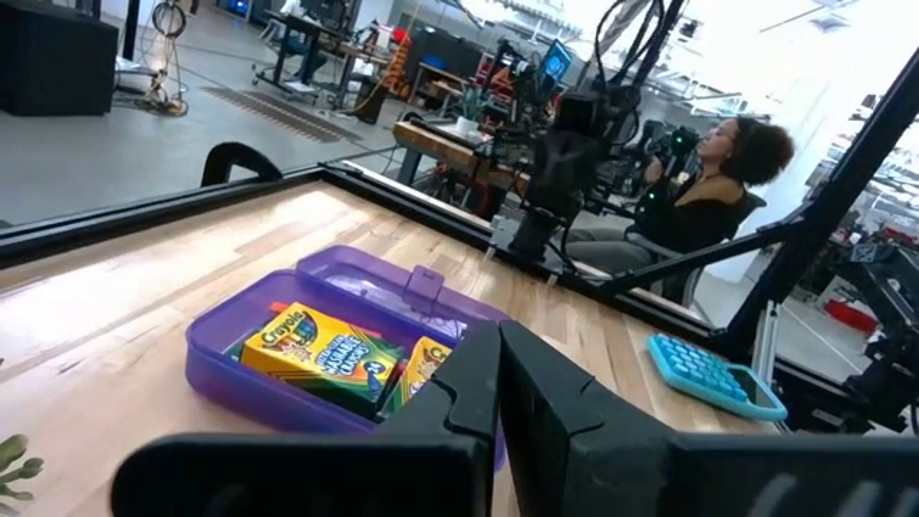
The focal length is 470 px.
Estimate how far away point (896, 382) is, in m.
0.71
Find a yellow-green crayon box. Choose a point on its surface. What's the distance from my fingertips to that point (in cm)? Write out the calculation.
Where the fingertips would meet: pixel (505, 343), depth ≈ 11.0 cm
Yellow-green crayon box: pixel (310, 351), depth ≈ 33.1 cm
Ahead = object depth − fingertip depth = 33.1 − 11.0 = 22.1 cm
Right of the fingertips ≈ -11.8 cm
Down from the fingertips ≈ 4.4 cm
Straight-line distance = √(ahead² + right² + down²) = √(22.1² + (-11.8)² + 4.4²) = 25.4 cm
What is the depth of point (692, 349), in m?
0.65
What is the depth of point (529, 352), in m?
0.09
